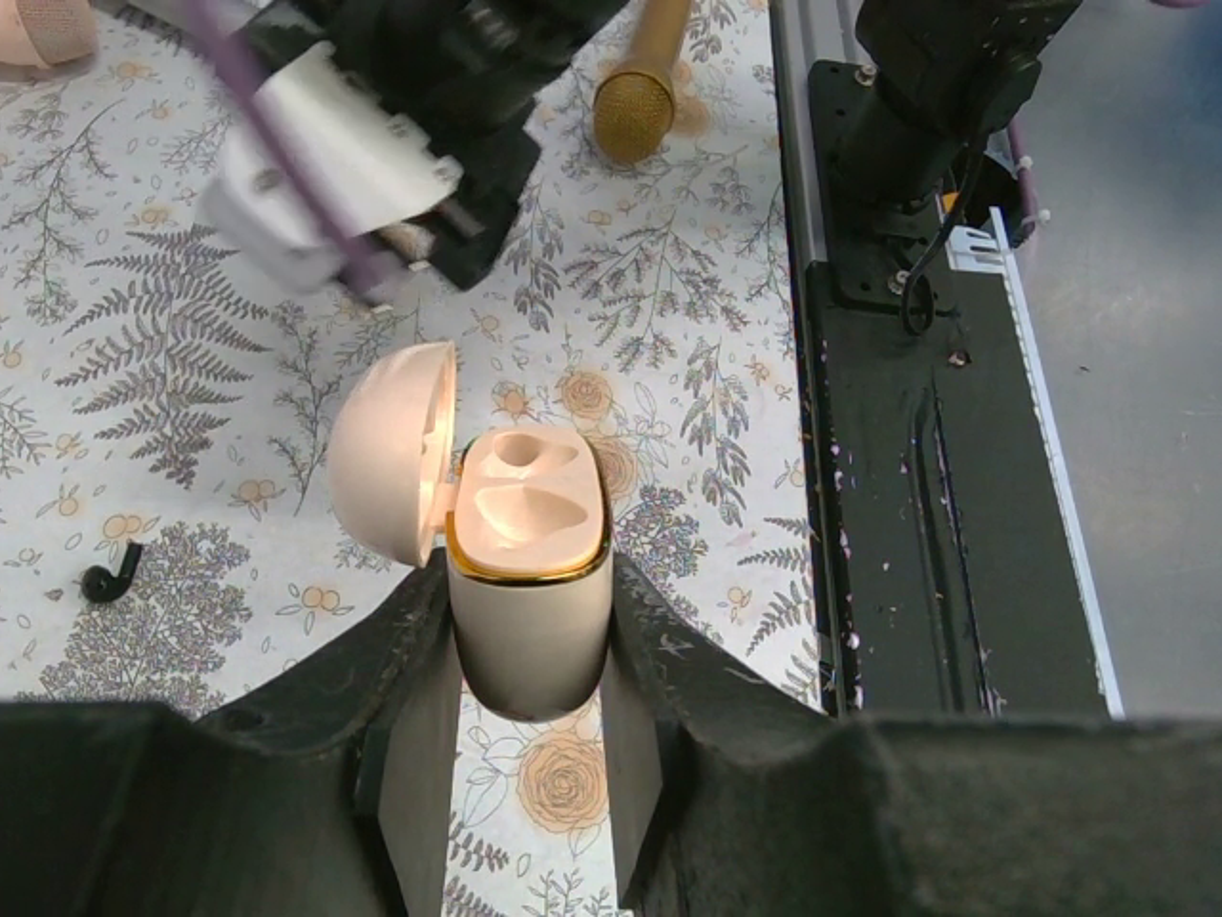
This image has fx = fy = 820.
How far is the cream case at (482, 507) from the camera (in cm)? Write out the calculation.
Actual span ≈ 5.4 cm
Opposite edges: (371, 367), (602, 659)
Span in pixels = √((602 - 371)² + (659 - 367)²) = 372 px
Distance = focal length × actual span / span in pixels = 820 × 5.4 / 372 = 11.9 cm
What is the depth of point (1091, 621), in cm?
39.5
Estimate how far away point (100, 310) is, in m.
0.416
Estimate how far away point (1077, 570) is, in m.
0.407
